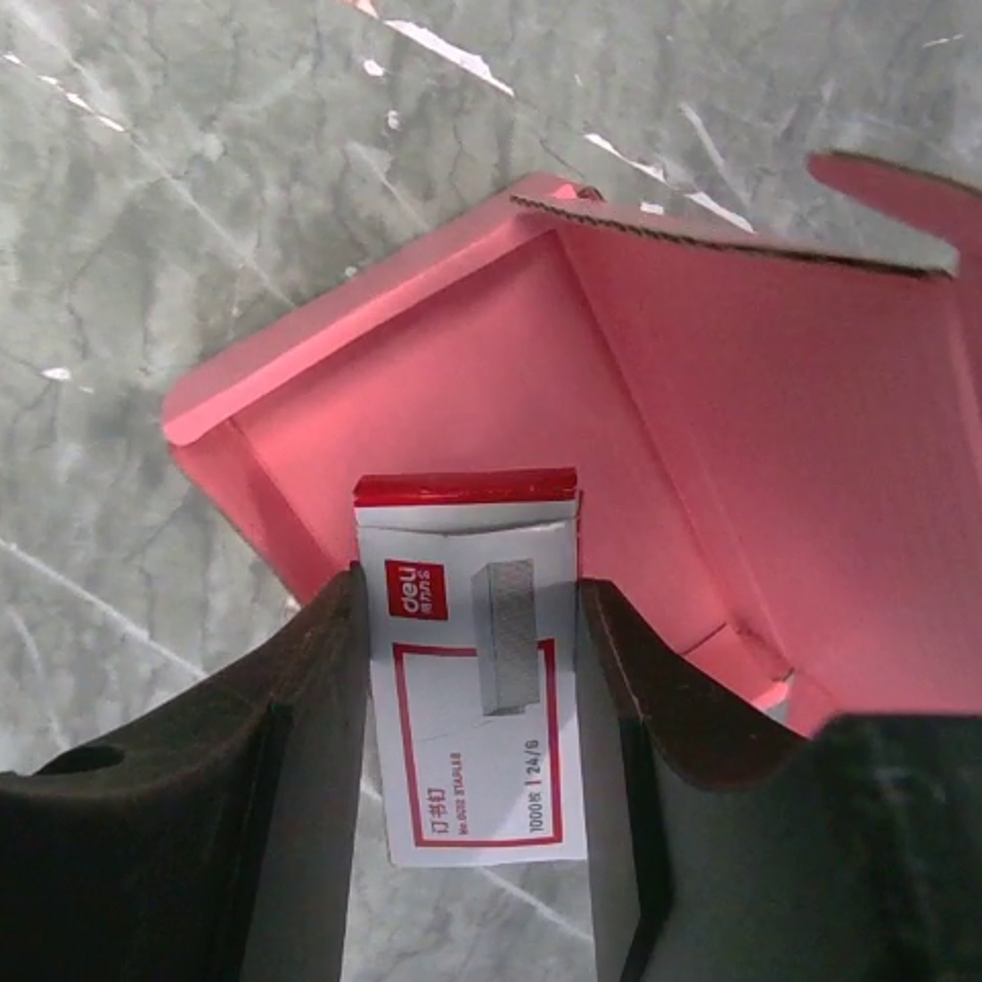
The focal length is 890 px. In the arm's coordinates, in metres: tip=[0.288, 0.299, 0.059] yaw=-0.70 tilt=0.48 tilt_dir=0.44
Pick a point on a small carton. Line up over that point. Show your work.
Small carton: at (465, 537)
Going straight down, the gripper lands at: (481, 598)
Error right in the image ≈ -0.004 m
Error up in the image ≈ 0.017 m
Image right, in the arm's axes = (cos(yaw), sin(yaw)) = (cos(-0.70), sin(-0.70)) = (0.765, -0.644)
Image up, in the arm's axes = (-sin(yaw), cos(yaw)) = (0.644, 0.765)
Move = error right · image right + error up · image up = -0.004 · (0.765, -0.644) + 0.017 · (0.644, 0.765) = (0.008, 0.016) m
Target = tip + move = (0.288, 0.299) + (0.008, 0.016) = (0.296, 0.315) m
Length of the move = √(0.008² + 0.016²) = 0.018 m
Lined up before moving (within 0.02 m)? 0.018 < 0.02, so yes
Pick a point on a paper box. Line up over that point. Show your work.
Paper box: at (935, 459)
Going straight down, the gripper lands at: (481, 598)
Error right in the image ≈ 0.044 m
Error up in the image ≈ 0.041 m
Image right, in the arm's axes = (cos(yaw), sin(yaw)) = (cos(-0.70), sin(-0.70)) = (0.765, -0.644)
Image up, in the arm's axes = (-sin(yaw), cos(yaw)) = (0.644, 0.765)
Move = error right · image right + error up · image up = 0.044 · (0.765, -0.644) + 0.041 · (0.644, 0.765) = (0.060, 0.003) m
Target = tip + move = (0.288, 0.299) + (0.060, 0.003) = (0.348, 0.302) m
Length of the move = √(0.060² + 0.003²) = 0.060 m
Lined up before moving (within 0.02 m)? 0.060 ≥ 0.02, so no
